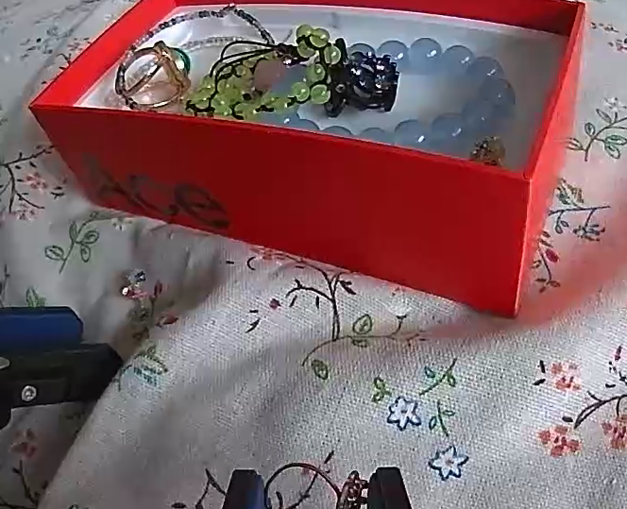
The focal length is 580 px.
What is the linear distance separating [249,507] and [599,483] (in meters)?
0.096

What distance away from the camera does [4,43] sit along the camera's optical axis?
0.364m

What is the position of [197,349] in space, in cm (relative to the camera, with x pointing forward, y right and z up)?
(16.8, -3.4, -2.8)

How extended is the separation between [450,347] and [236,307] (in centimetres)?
6.3

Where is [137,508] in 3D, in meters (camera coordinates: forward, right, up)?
(0.145, -0.049, -0.069)

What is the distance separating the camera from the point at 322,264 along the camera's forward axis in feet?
0.613

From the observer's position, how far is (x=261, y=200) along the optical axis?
178 mm

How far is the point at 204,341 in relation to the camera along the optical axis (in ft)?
0.553

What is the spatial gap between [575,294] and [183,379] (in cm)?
11.9

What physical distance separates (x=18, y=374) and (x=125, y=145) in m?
0.083

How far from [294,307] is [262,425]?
0.122ft

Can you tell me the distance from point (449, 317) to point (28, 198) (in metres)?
0.186

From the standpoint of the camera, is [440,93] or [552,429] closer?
[552,429]

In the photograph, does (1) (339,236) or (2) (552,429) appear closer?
(2) (552,429)

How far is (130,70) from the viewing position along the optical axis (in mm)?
206

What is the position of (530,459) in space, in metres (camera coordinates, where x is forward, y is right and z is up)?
(0.141, 0.058, -0.053)

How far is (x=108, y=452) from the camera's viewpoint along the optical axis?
0.154 m

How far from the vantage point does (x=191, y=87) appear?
219 mm

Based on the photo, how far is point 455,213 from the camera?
0.463 feet

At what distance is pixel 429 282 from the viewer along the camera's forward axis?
0.171 meters

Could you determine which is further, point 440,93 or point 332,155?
point 440,93

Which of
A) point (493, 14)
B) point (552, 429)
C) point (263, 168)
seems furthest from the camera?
point (493, 14)

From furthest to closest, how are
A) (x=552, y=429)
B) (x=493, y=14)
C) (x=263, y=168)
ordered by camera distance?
(x=493, y=14) → (x=263, y=168) → (x=552, y=429)
